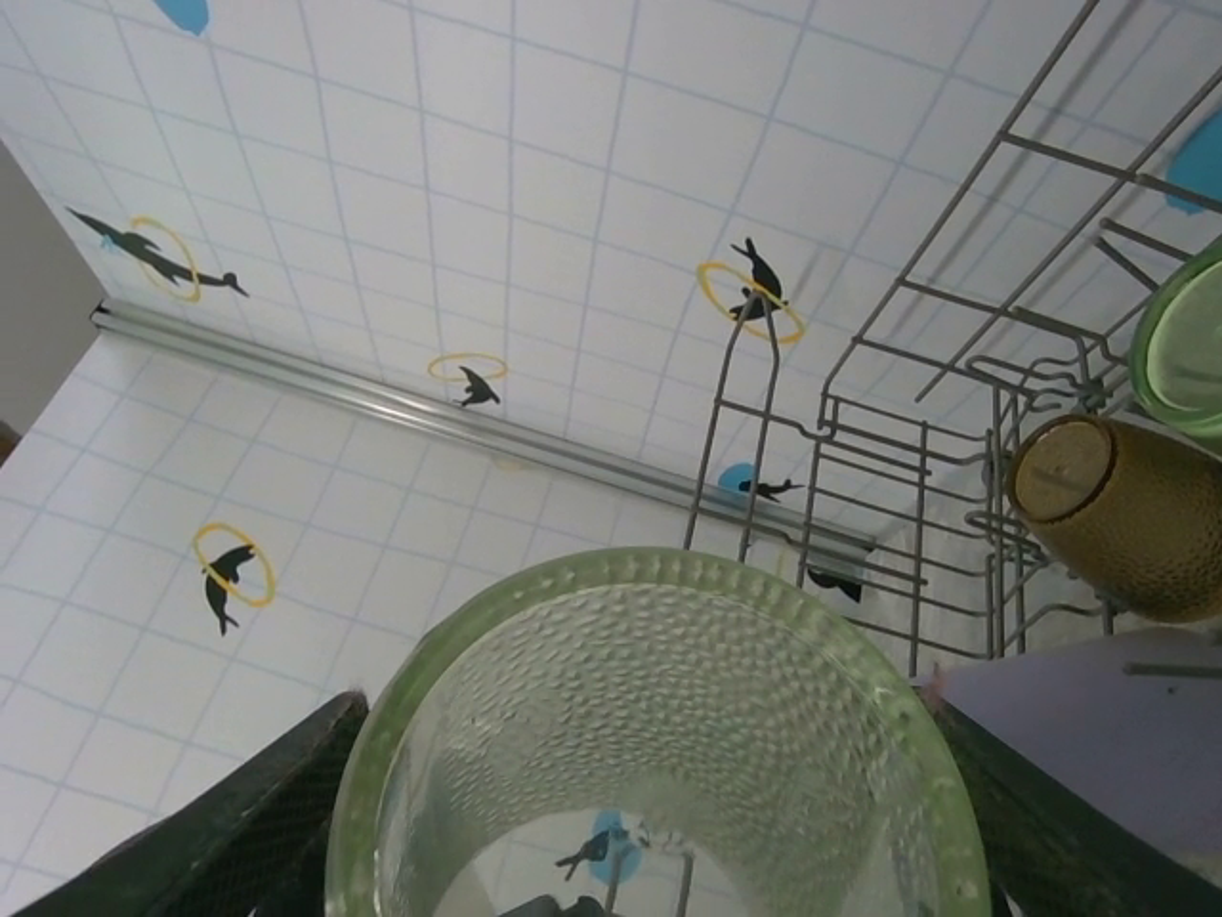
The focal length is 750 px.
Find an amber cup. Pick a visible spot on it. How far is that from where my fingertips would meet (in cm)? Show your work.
Where the fingertips would meet: at (634, 732), depth ≈ 9.5 cm
Amber cup: at (1119, 516), depth ≈ 28.3 cm
Forward = object depth - fingertip depth = 28.3 - 9.5 = 18.8 cm
Right of the fingertips ≈ 19.0 cm
Down from the fingertips ≈ -1.3 cm
Total distance = √(forward² + right² + down²) = √(18.8² + 19.0² + (-1.3)²) = 26.8 cm
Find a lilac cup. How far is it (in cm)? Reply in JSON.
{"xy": [1079, 698], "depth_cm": 26.5}
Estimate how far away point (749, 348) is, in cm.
65.7
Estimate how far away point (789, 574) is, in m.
0.886
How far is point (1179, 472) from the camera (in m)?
0.282
